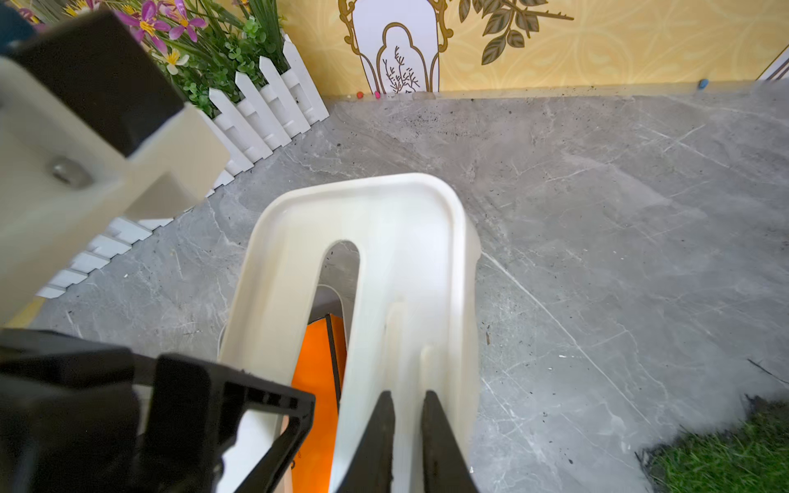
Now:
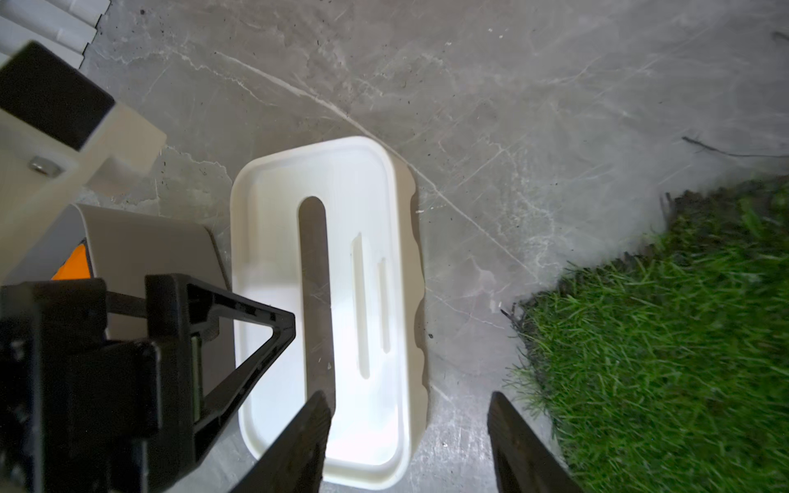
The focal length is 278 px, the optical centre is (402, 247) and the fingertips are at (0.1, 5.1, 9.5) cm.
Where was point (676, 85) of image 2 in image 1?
[738, 325]
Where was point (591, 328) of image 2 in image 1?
[710, 483]
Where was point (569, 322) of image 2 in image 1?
[691, 474]
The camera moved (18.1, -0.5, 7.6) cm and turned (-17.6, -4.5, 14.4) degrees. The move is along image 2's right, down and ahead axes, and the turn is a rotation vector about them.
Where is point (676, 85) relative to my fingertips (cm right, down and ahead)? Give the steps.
Match in image 1: (738, 325)
Lens distortion: small
With the camera's turn undone = (738, 325) rotated by (17.6, 4.5, -14.4) degrees = (800, 144)
Shift in x = 800 − 676 = 124 px
Pixels from centre = 800 − 402 = 398 px
Depth = (focal length × move right − pixels from centre × move ahead) ÷ shift = (278 × 18.1 − 398 × 7.6) ÷ 124 = (5031.8 − 3024.8) ÷ 124 = 2007 ÷ 124 = 16.2 cm
Right of the camera ≈ 16.0 cm
Down from the camera ≈ -8.9 cm
From the fingertips = (right, down, depth) − fingertips = (16.0, -8.9, 16.2) − (0.1, 5.1, 9.5) = (15.9, -14.0, 6.7) cm
If I closed now, would that point be between the fingertips? no
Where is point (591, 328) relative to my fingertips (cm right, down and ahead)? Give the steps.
Match in image 1: (710, 483)
Lens distortion: small
With the camera's turn undone = (710, 483) rotated by (17.6, 4.5, -14.4) degrees = (747, 303)
Shift in x = 747 − 591 = 156 px
Pixels from centre = 747 − 402 = 345 px
Depth = (focal length × move right − pixels from centre × move ahead) ÷ shift = (278 × 18.1 − 345 × 7.6) ÷ 156 = (5031.8 − 2622) ÷ 156 = 2409.8 ÷ 156 = 15.4 cm
Right of the camera ≈ 10.5 cm
Down from the camera ≈ 4.2 cm
From the fingertips = (right, down, depth) − fingertips = (10.5, 4.2, 15.4) − (0.1, 5.1, 9.5) = (10.4, -0.9, 5.9) cm
If I closed now, would that point be between the fingertips? no
